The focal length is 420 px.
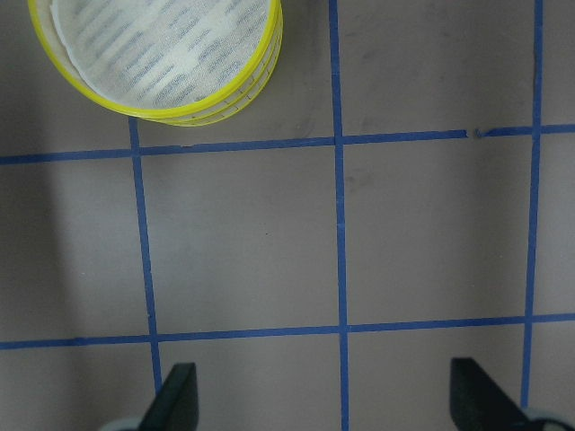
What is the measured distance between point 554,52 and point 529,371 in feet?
1.32

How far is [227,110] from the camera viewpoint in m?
0.45

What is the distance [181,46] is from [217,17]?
4.6cm

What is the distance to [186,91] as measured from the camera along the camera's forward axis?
0.42 m

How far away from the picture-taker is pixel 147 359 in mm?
542

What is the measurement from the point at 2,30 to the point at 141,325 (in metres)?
0.39

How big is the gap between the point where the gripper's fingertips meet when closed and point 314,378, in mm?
417

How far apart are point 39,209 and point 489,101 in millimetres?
561

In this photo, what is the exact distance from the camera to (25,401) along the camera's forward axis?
0.55m

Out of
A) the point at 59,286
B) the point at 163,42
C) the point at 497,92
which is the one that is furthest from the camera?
the point at 59,286

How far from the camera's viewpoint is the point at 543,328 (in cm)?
53.6

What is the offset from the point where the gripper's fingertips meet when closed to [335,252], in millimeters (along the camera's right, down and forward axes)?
(42, -10, 360)

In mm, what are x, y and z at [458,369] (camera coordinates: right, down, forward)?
(55, 52, 139)

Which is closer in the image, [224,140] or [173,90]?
[173,90]

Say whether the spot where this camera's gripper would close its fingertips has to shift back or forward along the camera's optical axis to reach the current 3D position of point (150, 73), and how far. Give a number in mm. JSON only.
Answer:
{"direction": "forward", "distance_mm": 258}

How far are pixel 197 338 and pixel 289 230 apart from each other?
0.613ft

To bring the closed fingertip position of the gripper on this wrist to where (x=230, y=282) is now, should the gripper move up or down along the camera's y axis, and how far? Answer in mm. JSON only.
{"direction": "down", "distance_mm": 28}

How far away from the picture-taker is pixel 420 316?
53.3 centimetres

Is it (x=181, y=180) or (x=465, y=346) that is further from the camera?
(x=465, y=346)

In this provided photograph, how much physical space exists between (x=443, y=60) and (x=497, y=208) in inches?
7.52

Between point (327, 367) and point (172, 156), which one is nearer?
point (172, 156)

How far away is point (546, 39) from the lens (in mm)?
480

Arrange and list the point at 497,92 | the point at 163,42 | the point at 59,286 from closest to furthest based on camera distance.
the point at 163,42, the point at 497,92, the point at 59,286

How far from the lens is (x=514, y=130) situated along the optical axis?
1.630 ft

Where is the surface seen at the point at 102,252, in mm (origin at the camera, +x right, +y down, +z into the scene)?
(-238, 50, 519)

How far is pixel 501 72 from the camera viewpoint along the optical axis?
19.14 inches

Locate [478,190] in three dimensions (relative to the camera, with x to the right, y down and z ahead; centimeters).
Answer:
(22.7, -2.7, 50.8)
